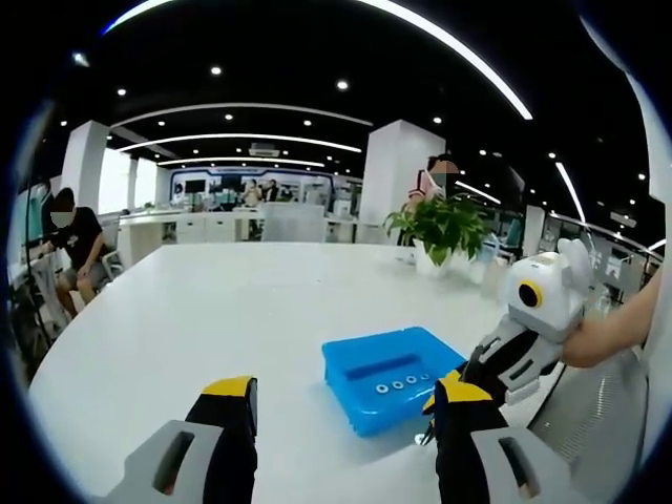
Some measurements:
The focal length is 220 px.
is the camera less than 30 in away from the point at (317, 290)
Yes.
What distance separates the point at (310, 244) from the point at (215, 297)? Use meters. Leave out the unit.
0.719
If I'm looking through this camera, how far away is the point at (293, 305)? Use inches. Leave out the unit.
18.7
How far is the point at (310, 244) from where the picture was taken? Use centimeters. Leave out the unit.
112.7
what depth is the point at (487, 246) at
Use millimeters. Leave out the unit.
721
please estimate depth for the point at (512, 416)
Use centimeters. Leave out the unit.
19.6
